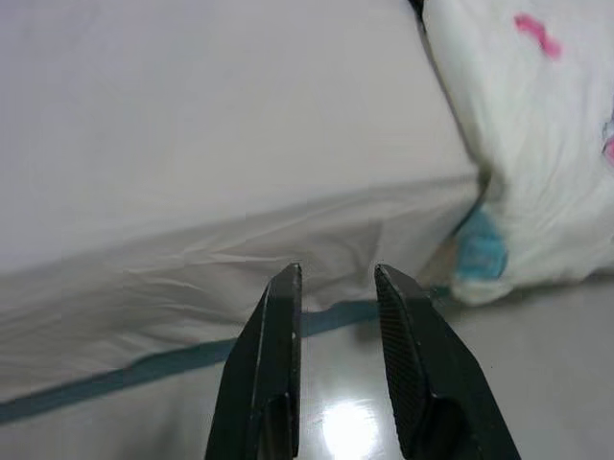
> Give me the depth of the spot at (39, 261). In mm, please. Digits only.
319
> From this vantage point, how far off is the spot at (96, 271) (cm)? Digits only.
33.9
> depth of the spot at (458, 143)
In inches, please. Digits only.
15.6
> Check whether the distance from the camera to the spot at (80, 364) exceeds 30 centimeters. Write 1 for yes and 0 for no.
1
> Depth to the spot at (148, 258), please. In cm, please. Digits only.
34.9
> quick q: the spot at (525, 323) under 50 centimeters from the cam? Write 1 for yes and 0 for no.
0
